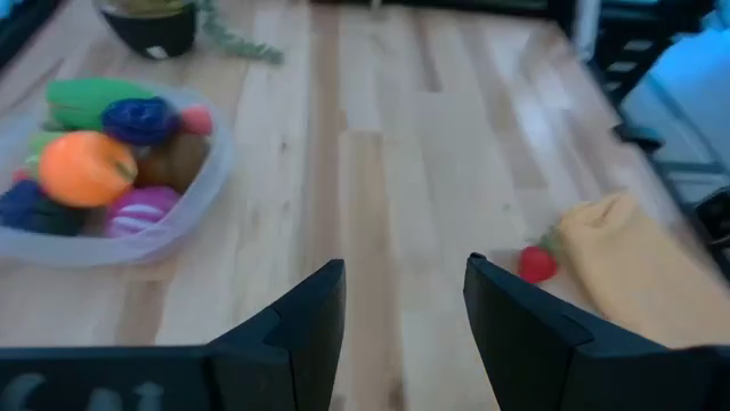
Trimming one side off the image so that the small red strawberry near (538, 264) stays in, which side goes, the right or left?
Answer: Left.
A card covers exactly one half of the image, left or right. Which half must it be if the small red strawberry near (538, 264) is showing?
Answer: Left.
